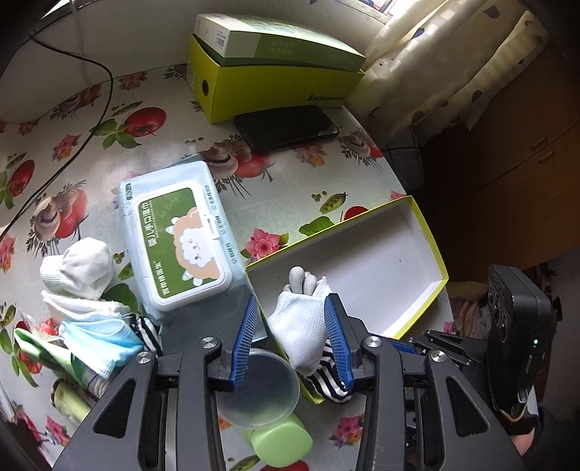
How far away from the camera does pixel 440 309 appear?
0.312 m

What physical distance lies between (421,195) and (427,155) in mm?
202

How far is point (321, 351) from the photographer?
17.2cm

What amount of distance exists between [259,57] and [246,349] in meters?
0.289

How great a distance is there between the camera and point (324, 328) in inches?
6.79

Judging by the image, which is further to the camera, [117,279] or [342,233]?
[342,233]

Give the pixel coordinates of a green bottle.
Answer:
(283, 446)

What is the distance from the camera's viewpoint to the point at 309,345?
164 mm

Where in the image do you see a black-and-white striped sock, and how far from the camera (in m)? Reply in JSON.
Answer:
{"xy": [332, 380], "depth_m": 0.179}

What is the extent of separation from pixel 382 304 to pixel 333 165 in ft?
0.699

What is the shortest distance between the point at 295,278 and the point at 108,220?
21.6 cm

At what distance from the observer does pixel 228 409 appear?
13.0 centimetres

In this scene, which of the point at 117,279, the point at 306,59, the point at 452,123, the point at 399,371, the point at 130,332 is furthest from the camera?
the point at 452,123

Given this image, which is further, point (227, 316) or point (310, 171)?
point (310, 171)

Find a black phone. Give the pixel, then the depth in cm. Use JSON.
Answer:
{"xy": [286, 127], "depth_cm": 30.2}

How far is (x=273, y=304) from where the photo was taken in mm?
224

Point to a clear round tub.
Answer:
(259,388)

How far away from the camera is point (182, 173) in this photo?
0.571 feet

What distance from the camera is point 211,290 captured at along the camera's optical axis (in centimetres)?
14.8

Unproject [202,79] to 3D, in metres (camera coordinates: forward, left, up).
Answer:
(0.232, 0.121, 0.230)

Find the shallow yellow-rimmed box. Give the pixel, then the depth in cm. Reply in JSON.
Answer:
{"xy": [428, 237], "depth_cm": 30.9}

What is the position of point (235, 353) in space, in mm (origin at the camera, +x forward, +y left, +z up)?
(76, 20, -42)

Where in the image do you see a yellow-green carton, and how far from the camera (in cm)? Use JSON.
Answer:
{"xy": [276, 87], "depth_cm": 26.3}
